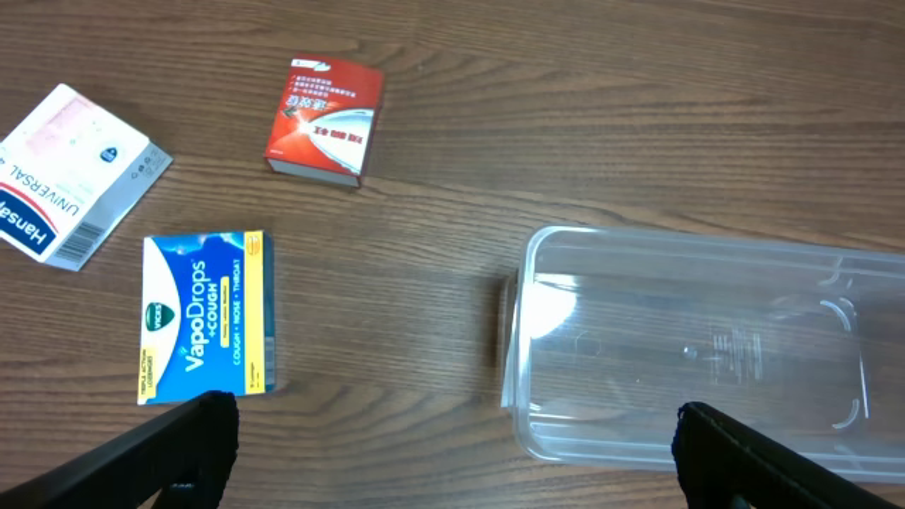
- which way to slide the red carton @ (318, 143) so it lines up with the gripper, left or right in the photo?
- Right
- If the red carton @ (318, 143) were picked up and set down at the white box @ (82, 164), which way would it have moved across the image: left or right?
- Left
